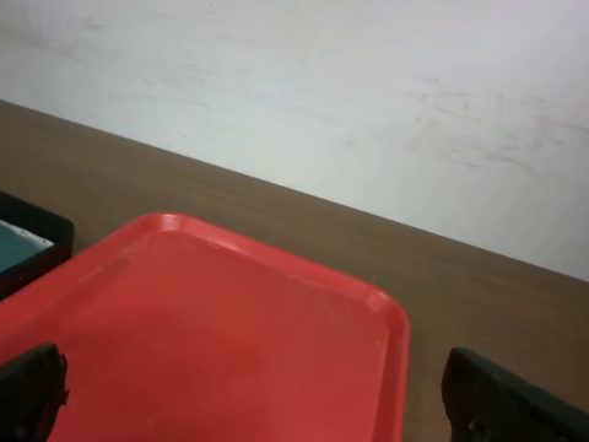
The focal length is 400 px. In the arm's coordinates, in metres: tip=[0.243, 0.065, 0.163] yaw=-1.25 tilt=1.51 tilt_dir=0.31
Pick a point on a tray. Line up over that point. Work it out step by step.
Tray: at (228, 344)
Where the gripper would land: below the image
Offset right in the image ≈ 0.010 m
Offset up in the image ≈ 0.177 m
Image right, in the arm's axes = (cos(yaw), sin(yaw)) = (cos(-1.25), sin(-1.25)) = (0.315, -0.949)
Image up, in the arm's axes = (-sin(yaw), cos(yaw)) = (0.949, 0.315)
Move = offset right × image right + offset up × image up = 0.010 × (0.315, -0.949) + 0.177 × (0.949, 0.315) = (0.171, 0.046) m
Goal = tip + move = (0.243, 0.065) + (0.171, 0.046) = (0.414, 0.111) m
Distance to move = √(0.171² + 0.046²) = 0.177 m
Lined up to begin with (within 0.02 m)? 0.177 ≥ 0.02, so no
